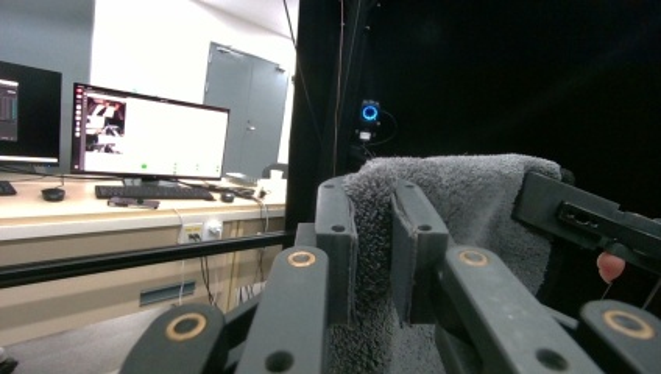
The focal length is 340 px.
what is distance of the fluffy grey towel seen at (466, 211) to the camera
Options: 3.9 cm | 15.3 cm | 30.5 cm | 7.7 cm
15.3 cm

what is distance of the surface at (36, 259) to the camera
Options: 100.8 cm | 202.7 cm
100.8 cm

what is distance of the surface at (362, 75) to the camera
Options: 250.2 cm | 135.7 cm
135.7 cm

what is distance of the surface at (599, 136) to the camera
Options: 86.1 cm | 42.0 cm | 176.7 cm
86.1 cm

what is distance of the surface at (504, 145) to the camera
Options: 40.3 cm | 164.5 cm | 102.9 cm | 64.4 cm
102.9 cm

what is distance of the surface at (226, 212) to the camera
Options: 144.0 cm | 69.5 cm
144.0 cm

